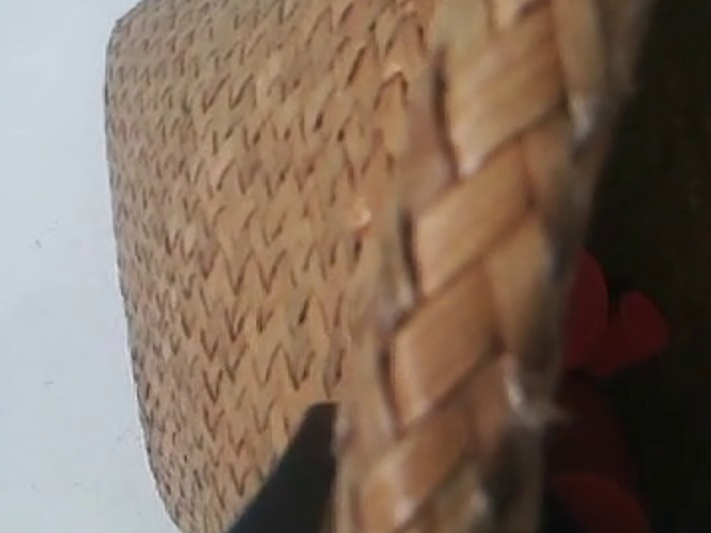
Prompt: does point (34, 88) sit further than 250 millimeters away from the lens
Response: Yes.

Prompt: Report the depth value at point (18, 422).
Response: I'd say 383 millimeters.

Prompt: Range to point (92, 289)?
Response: Looks like 407 millimeters.

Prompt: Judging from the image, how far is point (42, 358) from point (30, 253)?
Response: About 45 millimeters.

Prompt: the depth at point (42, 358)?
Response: About 393 millimeters.

